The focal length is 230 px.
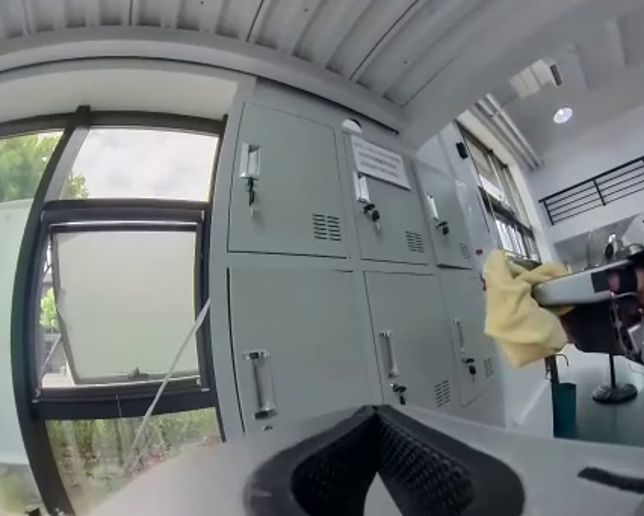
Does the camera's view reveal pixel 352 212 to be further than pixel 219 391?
Yes

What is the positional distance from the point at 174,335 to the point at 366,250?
39.25 inches

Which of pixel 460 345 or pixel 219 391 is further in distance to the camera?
pixel 460 345

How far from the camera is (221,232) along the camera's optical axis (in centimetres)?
43.0

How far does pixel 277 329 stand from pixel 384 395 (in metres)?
0.28

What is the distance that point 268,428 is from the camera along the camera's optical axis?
0.31 meters

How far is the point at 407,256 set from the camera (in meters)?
0.62

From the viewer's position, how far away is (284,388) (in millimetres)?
357

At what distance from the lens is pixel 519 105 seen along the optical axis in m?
3.65

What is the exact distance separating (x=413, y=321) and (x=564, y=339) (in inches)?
16.50

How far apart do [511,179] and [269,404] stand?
6907 millimetres

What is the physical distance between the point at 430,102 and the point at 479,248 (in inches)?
50.70

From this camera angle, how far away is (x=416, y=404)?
0.45m

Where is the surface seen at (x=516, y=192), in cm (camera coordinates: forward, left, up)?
(443.7, -471.6, 184.5)

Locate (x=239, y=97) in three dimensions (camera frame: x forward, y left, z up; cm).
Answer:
(56.4, 23.1, 42.7)

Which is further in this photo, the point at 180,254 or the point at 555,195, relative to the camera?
the point at 555,195

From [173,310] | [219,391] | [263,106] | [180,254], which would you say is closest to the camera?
[219,391]

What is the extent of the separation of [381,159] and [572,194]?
23.174ft

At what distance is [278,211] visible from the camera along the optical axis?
49.7 cm

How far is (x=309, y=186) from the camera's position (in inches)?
21.88

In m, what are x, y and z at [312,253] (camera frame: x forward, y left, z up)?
(0.494, 0.021, 0.010)

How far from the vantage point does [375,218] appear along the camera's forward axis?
57.1cm

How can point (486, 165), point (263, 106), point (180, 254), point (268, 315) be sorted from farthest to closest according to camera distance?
point (486, 165)
point (180, 254)
point (263, 106)
point (268, 315)
